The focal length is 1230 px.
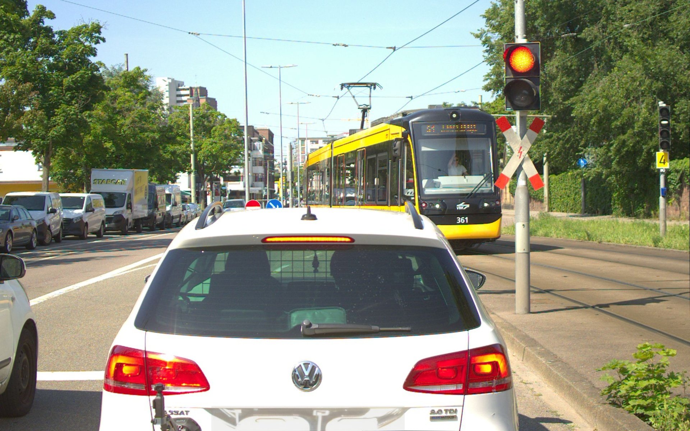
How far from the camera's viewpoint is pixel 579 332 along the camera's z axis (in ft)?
39.3

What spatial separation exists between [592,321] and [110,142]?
177 feet

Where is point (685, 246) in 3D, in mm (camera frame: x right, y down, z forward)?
(7709, 787, 27655)

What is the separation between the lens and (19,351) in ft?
26.1

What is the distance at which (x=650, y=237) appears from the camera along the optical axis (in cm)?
3006

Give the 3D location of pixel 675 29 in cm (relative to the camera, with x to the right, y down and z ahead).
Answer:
(1451, -786, 5364)

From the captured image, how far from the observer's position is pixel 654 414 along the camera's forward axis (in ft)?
25.0

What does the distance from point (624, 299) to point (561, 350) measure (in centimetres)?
536

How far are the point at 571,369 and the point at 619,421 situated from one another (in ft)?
7.08

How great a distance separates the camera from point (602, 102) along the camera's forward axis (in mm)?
52561

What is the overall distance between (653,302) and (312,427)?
1155 centimetres

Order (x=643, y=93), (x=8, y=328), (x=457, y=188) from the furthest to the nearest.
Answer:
(x=643, y=93) > (x=457, y=188) > (x=8, y=328)

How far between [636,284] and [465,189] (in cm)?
1081

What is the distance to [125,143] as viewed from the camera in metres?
64.7

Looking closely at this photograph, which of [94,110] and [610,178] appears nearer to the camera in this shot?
[94,110]

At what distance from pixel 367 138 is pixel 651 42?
72.6 feet

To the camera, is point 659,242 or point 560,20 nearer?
point 659,242

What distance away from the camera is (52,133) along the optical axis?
55.7 metres

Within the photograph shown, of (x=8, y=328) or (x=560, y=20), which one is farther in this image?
(x=560, y=20)

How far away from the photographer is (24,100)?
46.6 metres

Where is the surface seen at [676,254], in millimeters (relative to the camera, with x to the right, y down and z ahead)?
(7190, 925, 26565)

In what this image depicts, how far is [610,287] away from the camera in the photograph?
58.1 ft

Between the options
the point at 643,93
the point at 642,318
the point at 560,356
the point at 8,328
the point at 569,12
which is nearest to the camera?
the point at 8,328
